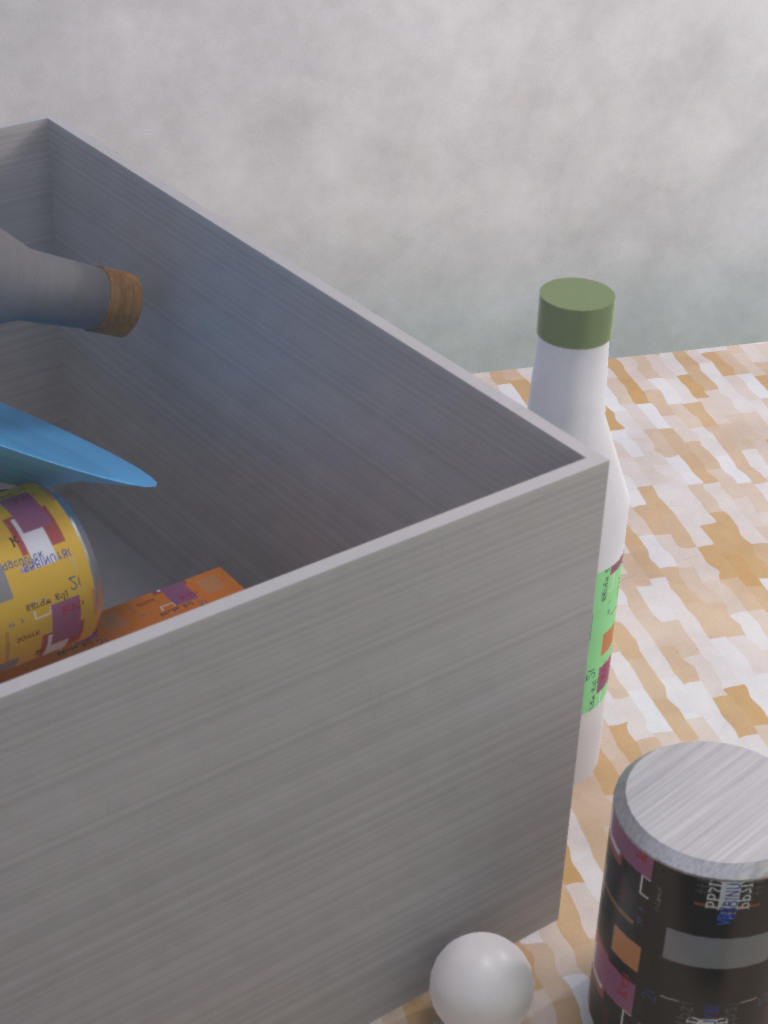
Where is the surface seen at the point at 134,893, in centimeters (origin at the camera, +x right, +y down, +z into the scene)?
(-8.1, 12.3, 61.4)

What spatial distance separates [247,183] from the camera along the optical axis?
3.828 feet

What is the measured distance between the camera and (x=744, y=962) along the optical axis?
675 mm

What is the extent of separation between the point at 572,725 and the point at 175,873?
178 millimetres

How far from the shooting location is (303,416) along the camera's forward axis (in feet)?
2.668

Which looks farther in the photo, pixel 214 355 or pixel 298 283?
pixel 214 355

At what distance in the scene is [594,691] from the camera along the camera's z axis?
831 mm

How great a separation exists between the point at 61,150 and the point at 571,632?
1.266 feet

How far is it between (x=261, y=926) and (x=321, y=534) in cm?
21.6

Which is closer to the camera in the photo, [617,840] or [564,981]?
[617,840]

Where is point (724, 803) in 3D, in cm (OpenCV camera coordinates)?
(12.2, 10.4, 68.0)

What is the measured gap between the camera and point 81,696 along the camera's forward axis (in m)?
0.560

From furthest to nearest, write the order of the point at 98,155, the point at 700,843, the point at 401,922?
the point at 98,155 > the point at 401,922 > the point at 700,843

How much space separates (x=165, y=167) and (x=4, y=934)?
2.148 feet

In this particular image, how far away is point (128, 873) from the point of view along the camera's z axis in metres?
0.608

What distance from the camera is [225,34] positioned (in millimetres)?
1113

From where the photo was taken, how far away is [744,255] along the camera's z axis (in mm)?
1297

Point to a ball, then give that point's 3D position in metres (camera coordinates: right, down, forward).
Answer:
[481, 981], at (0.036, 0.174, 0.704)
